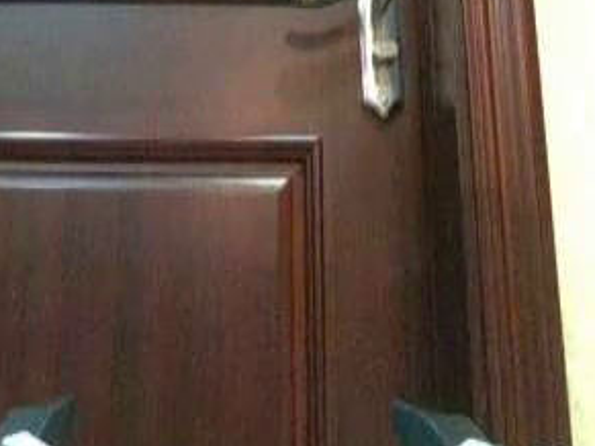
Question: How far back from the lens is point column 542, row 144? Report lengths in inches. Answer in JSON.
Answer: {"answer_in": 25.1}

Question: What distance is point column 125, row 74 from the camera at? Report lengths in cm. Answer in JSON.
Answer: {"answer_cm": 72.0}

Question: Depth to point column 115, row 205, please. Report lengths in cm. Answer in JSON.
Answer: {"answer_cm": 69.4}

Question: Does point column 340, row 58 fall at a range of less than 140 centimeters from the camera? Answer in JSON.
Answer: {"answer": true}

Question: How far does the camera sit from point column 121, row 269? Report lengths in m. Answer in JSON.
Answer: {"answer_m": 0.683}

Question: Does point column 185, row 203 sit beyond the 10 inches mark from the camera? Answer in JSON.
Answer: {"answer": true}

